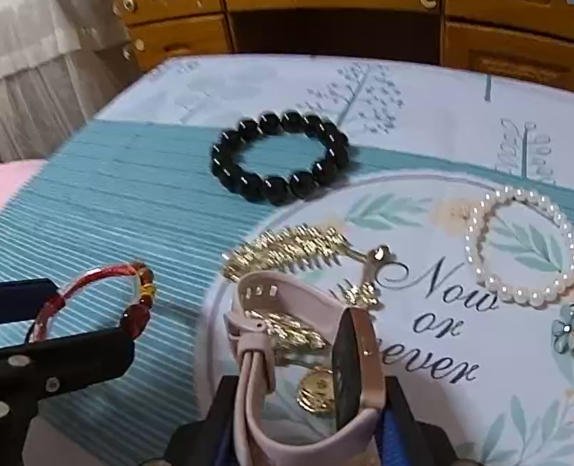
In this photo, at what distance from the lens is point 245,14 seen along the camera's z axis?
37.55 inches

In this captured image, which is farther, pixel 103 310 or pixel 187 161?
pixel 187 161

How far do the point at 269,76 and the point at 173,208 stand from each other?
182 millimetres

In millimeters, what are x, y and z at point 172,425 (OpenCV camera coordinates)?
(-49, 79, 166)

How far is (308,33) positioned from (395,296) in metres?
0.885

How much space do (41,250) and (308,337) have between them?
198mm

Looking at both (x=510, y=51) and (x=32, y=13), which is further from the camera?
(x=32, y=13)

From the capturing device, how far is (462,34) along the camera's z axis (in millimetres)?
782

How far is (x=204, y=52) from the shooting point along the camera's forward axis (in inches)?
41.92

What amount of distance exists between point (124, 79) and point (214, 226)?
1.196m

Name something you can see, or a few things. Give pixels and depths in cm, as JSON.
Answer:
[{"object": "pink-strapped watch", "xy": [308, 382], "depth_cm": 16.9}]

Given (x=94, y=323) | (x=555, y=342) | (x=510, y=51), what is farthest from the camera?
(x=510, y=51)

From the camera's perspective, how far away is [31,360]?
4.50 inches

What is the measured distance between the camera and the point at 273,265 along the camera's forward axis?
0.218 metres

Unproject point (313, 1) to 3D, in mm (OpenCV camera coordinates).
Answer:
(51, -513, 866)

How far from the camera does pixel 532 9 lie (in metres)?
0.675

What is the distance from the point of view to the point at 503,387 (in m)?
0.153

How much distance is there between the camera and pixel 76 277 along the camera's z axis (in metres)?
0.239
